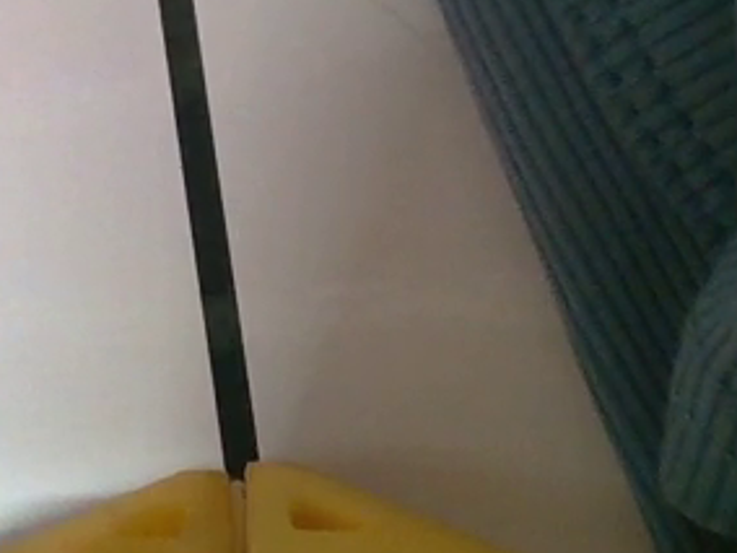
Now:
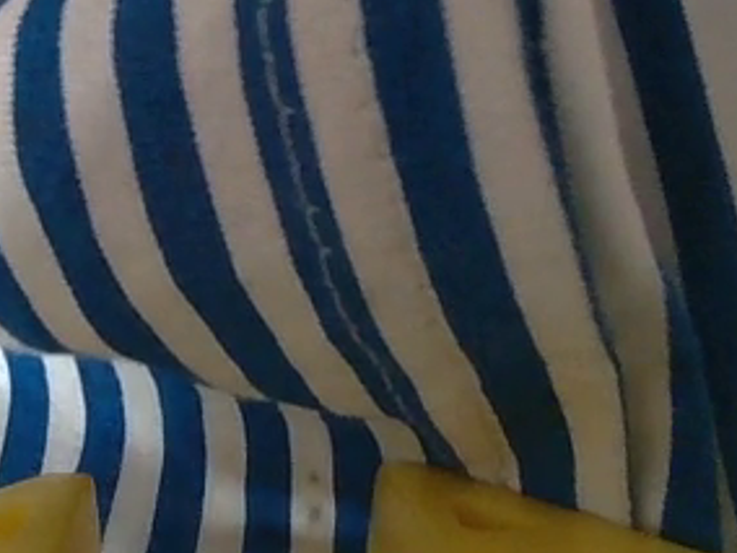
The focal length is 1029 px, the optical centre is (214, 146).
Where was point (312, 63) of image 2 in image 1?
out of view
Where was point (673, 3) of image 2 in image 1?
out of view
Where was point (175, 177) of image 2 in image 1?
out of view
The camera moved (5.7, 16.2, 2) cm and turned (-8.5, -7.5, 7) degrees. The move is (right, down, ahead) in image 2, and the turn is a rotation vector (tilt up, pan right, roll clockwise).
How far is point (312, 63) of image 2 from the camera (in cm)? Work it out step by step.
Same point in image 1: out of view, so can't triangulate
Estimated depth ≈ 6.9 cm
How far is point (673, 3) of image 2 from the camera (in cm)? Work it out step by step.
Same point in image 1: out of view, so can't triangulate
Estimated depth ≈ 7.3 cm
